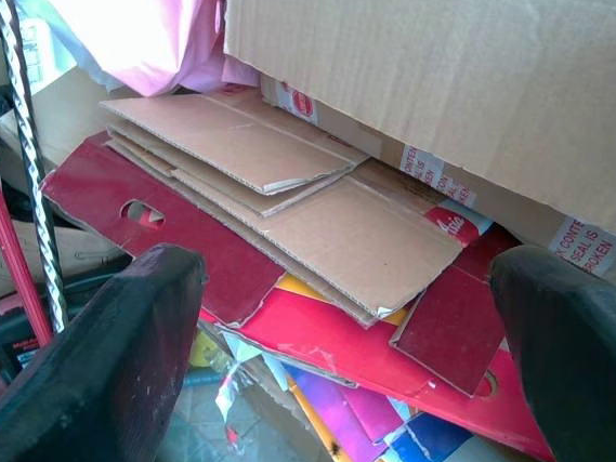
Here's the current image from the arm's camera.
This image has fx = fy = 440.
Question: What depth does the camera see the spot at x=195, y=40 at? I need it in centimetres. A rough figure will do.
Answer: I'd say 46 cm.

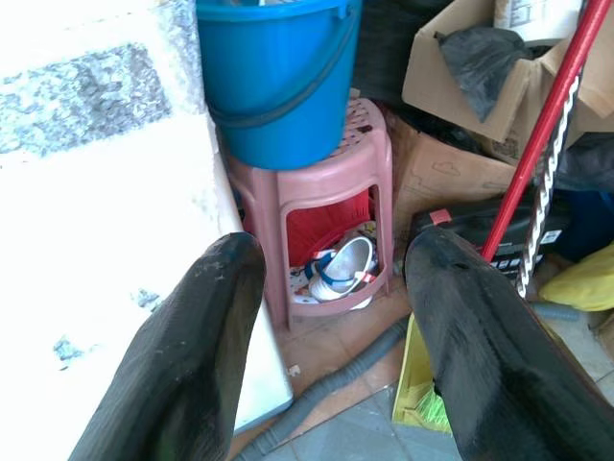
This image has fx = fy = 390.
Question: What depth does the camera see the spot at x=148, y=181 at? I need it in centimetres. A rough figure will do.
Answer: I'd say 30 cm.

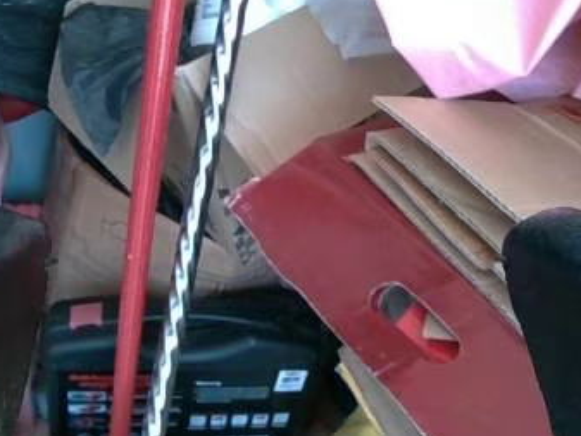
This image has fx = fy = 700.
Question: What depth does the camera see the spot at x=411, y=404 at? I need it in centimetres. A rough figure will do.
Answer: I'd say 34 cm.

